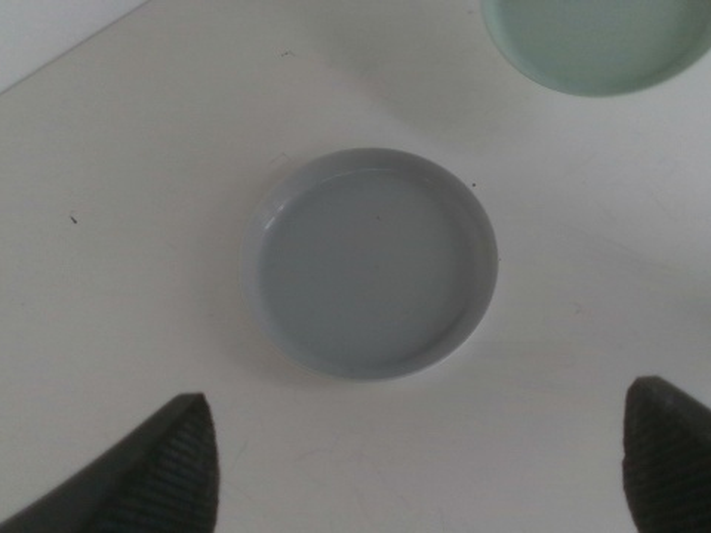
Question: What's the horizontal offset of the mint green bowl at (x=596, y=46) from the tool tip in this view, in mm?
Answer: 136 millimetres right

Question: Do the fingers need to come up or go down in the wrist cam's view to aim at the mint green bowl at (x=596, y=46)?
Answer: Up

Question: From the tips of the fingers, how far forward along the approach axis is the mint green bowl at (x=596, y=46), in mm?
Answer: 408 millimetres

